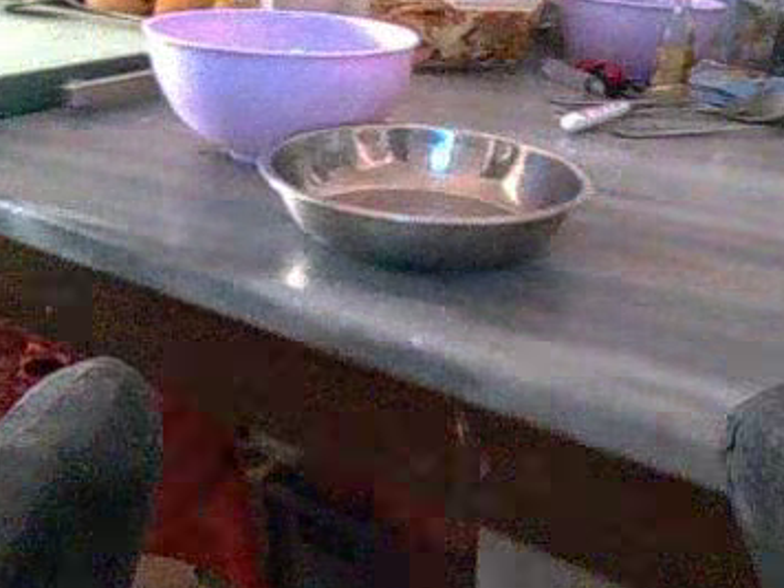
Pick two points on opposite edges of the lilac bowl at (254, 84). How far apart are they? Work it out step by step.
Actual size ≈ 12.2 cm
Edge pixels: (159, 84), (406, 84)
Size in the image = 406 − 159 = 247 px
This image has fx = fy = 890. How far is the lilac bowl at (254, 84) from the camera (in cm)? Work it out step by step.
Distance from the camera = focal length × actual size / size in the image = 890 × 12.2 / 247 = 44.0 cm
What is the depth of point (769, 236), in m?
0.398
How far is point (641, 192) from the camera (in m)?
0.446
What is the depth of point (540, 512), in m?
0.303
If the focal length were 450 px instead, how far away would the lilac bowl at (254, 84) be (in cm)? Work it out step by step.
Distance from the camera = focal length × actual size / size in the image = 450 × 12.2 / 247 = 22.2 cm
